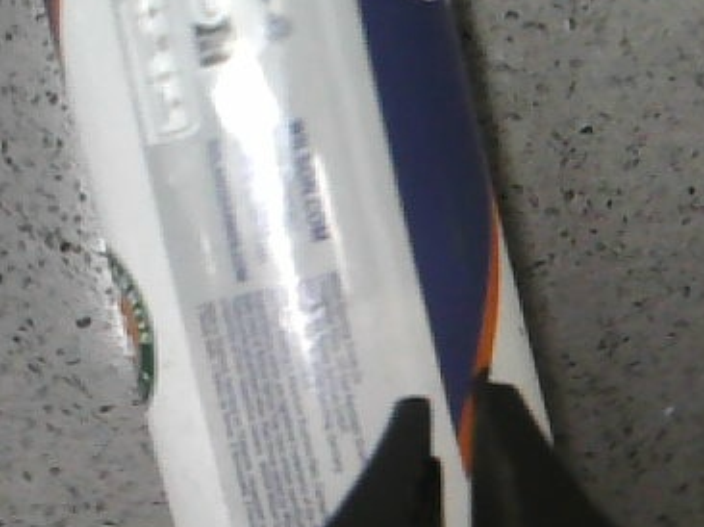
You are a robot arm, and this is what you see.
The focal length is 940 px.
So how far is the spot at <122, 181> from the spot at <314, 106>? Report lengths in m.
They're about 0.032 m apart.
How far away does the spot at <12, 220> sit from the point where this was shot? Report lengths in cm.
Around 20.6 cm.
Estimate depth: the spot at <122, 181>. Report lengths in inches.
The depth is 5.9 in.
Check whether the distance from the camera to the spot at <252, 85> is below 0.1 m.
No
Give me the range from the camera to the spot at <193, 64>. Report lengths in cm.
Somewhere near 14.1 cm.
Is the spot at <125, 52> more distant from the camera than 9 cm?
Yes
